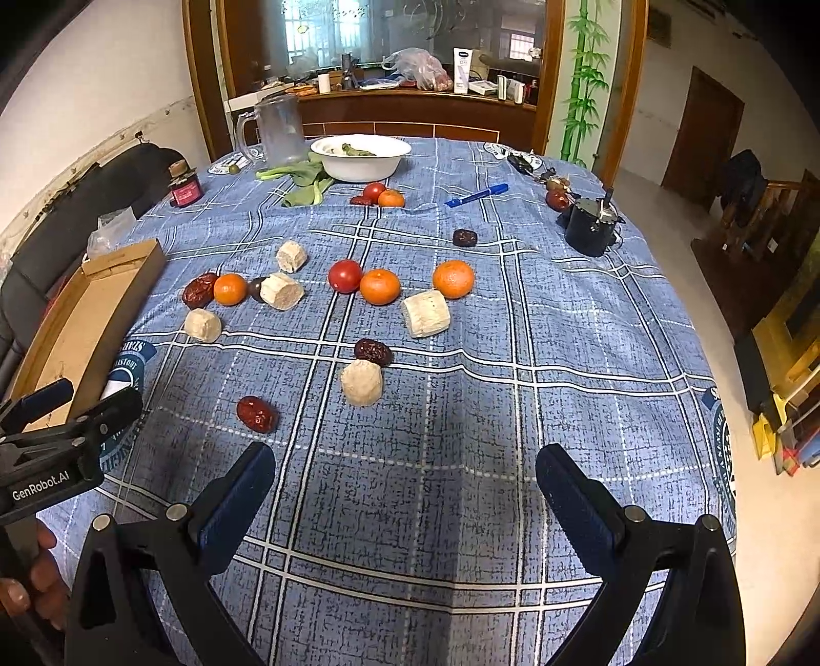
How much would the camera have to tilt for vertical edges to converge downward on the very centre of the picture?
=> 40 deg
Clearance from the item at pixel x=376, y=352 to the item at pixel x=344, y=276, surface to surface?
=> 64 mm
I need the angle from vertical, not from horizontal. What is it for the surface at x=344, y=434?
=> 90 deg
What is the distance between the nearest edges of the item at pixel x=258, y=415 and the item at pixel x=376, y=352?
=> 69 mm
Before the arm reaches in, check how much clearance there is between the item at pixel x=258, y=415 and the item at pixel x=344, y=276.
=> 117 mm
